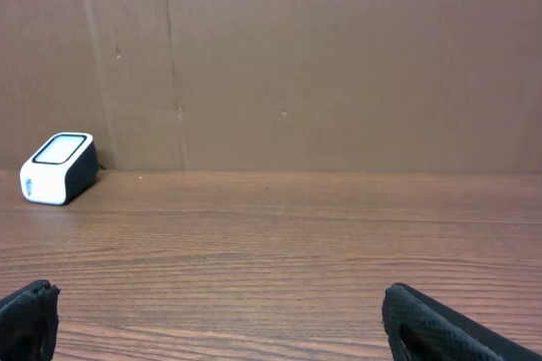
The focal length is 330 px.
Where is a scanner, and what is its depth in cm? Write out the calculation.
Position in the image: (58, 167)
Edge pixels: (24, 198), (94, 143)
Apparent size = sqrt((94 - 24)^2 + (198 - 143)^2) = 89 px
Physical size ≈ 14.5 cm
Depth = focal length * physical size / apparent size = 330 * 14.5 / 89 = 53.8 cm
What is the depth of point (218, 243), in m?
0.43
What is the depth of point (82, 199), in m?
0.56
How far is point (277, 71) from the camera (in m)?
0.56
